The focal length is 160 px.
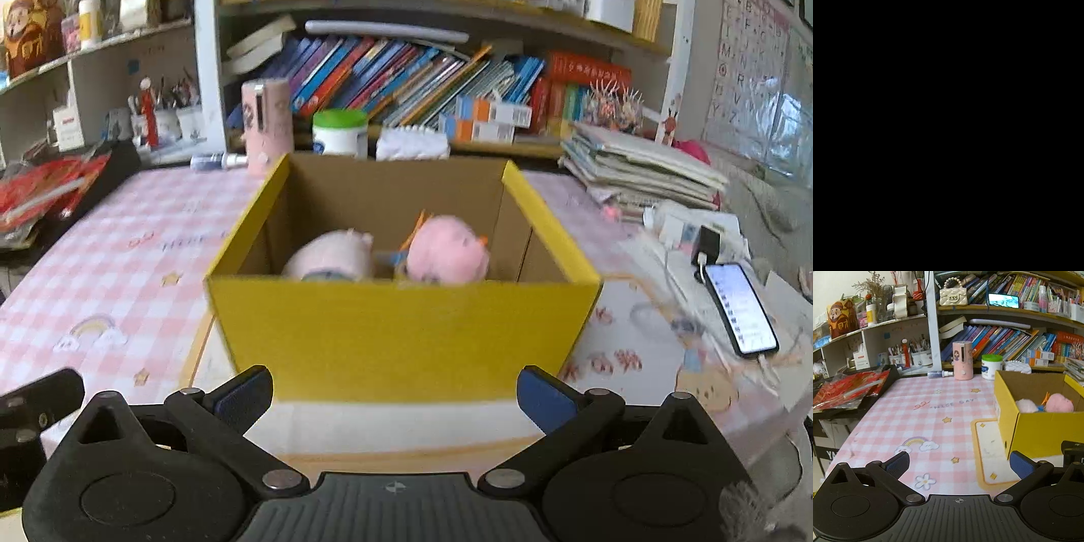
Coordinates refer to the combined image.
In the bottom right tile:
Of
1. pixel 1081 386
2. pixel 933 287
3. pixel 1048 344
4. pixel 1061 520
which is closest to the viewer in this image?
pixel 1061 520

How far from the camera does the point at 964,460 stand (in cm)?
30.3

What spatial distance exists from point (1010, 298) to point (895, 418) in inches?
29.05

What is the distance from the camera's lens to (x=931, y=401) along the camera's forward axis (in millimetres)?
525

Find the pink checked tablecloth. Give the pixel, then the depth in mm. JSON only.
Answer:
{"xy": [917, 421], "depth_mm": 437}

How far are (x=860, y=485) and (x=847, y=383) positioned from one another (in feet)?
2.447

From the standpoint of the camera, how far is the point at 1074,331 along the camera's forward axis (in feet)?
2.430

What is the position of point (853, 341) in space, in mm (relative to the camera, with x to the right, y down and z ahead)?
(-739, -505, 961)

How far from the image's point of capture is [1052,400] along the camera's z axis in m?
0.331

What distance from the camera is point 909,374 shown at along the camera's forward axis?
0.825 metres

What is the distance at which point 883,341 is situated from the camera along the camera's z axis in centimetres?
93.4

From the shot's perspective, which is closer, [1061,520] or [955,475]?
[1061,520]

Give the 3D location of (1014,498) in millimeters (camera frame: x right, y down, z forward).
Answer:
(29, 40, 55)

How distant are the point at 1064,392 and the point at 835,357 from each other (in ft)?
4.448

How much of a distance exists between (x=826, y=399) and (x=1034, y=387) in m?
0.810

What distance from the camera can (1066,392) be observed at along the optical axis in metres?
0.380

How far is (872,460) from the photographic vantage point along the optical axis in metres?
0.319

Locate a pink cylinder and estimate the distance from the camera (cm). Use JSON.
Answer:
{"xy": [962, 360], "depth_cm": 62.1}

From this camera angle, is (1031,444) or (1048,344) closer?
(1031,444)
